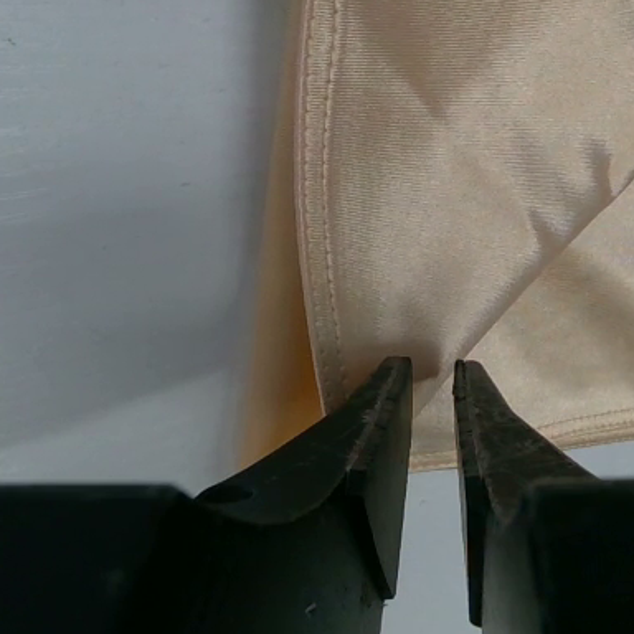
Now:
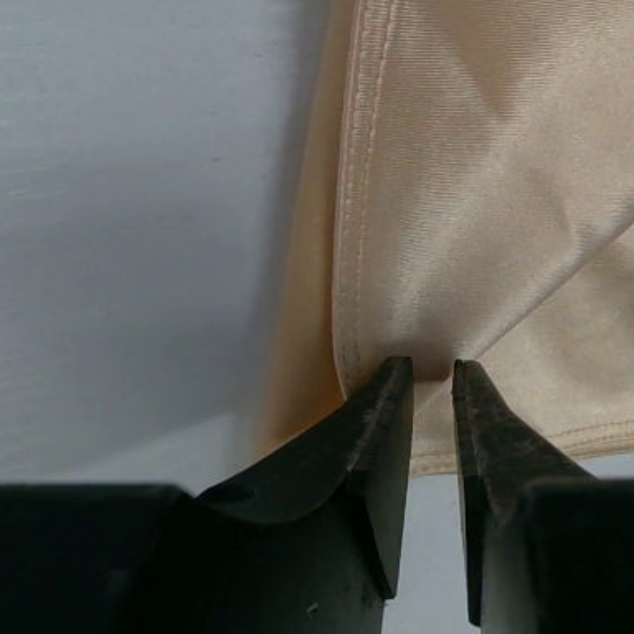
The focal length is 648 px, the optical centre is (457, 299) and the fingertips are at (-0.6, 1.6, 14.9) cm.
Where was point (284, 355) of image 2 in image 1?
[260, 355]
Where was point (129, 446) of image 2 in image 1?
[115, 445]
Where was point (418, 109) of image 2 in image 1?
[369, 127]
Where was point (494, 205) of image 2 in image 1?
[456, 214]
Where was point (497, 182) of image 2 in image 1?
[456, 191]
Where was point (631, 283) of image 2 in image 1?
[588, 283]
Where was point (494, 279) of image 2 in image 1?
[467, 283]
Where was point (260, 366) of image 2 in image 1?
[237, 366]
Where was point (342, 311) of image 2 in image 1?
[316, 315]
